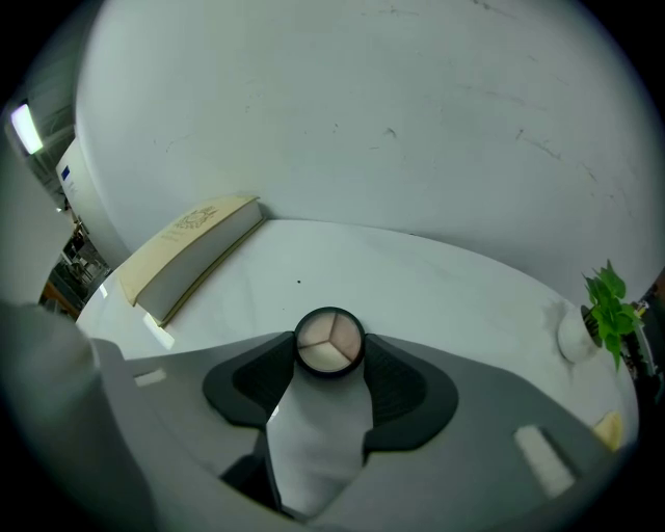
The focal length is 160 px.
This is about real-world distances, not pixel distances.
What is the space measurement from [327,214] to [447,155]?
6.91 inches

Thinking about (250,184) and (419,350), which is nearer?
(419,350)

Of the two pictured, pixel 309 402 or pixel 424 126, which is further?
pixel 424 126

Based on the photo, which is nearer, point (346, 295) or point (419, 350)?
point (419, 350)

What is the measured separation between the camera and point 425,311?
12.9 cm

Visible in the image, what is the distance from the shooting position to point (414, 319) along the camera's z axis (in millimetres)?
124

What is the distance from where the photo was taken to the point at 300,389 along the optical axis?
9.0 centimetres

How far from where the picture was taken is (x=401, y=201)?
7.42 inches

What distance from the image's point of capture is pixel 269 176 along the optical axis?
0.691ft

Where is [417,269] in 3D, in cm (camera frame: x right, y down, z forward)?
(9.5, 0.9, 16.6)

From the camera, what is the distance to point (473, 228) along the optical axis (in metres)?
0.177

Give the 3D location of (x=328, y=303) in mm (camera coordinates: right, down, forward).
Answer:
(-4, 39, 140)

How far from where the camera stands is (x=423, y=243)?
0.655ft

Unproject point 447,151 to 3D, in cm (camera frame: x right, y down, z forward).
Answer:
(12.8, -12.4, 13.2)

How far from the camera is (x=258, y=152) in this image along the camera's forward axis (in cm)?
18.8

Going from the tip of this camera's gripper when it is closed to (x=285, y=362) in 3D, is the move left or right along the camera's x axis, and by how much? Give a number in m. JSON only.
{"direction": "left", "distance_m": 0.022}

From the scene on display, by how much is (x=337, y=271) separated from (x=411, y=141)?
0.554 feet

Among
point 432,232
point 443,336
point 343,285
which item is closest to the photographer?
point 443,336

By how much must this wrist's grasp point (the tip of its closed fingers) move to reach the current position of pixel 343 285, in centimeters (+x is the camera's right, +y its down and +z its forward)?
(1.7, -2.9, 4.9)

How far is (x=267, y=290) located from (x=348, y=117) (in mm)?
208

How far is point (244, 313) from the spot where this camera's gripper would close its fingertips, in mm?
81

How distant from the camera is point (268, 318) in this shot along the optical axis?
5.13 inches

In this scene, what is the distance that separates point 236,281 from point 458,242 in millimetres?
304

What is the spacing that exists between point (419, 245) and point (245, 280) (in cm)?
22.1

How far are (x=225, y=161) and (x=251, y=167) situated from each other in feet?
0.186

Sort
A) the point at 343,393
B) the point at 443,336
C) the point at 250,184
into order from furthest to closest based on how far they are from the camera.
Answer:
the point at 250,184 > the point at 443,336 > the point at 343,393

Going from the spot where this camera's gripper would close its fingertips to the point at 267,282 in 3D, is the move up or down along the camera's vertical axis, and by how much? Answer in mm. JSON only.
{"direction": "up", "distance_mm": 31}
